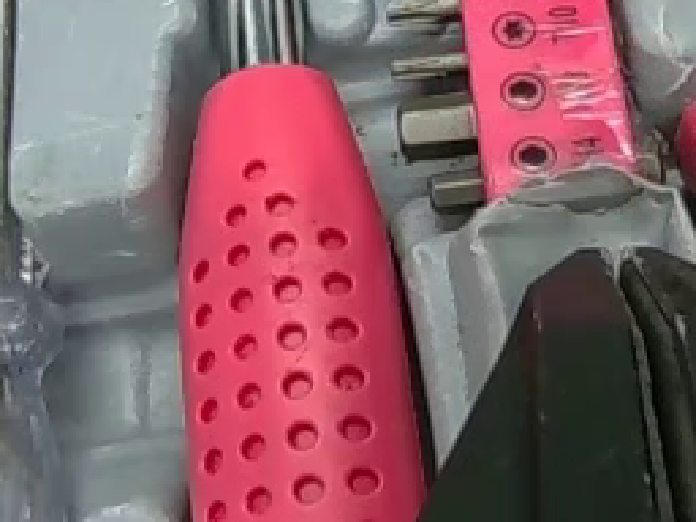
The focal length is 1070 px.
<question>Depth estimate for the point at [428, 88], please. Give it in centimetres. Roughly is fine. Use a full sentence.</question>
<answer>In camera coordinates, the point at [428, 88] has a depth of 12 centimetres.</answer>
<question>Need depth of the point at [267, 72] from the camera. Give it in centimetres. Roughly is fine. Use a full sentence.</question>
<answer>The distance from the camera to the point at [267, 72] is 11 centimetres.</answer>
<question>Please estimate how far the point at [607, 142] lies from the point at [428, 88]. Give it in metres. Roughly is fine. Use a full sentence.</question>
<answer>distance from the point at [607, 142] to the point at [428, 88] is roughly 0.02 metres</answer>
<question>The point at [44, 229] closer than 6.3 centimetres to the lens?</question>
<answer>no</answer>
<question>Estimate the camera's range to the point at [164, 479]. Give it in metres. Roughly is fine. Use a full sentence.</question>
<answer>The camera sees the point at [164, 479] at a depth of 0.11 metres.</answer>
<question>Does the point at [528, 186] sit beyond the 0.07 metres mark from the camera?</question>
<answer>yes</answer>
